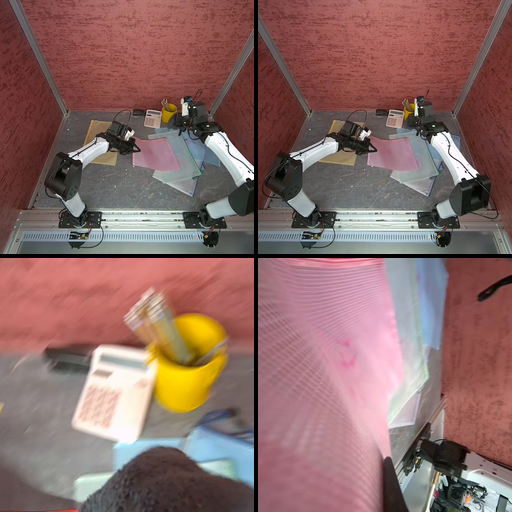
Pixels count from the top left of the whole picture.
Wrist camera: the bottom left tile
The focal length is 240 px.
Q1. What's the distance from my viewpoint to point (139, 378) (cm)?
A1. 43.6

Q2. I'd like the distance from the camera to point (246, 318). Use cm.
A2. 43.1

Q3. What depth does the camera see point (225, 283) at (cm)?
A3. 38.4

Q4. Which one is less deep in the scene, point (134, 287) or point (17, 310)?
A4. point (134, 287)

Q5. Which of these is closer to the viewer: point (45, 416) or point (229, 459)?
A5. point (229, 459)

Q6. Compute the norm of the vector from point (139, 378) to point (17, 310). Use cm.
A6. 26.8

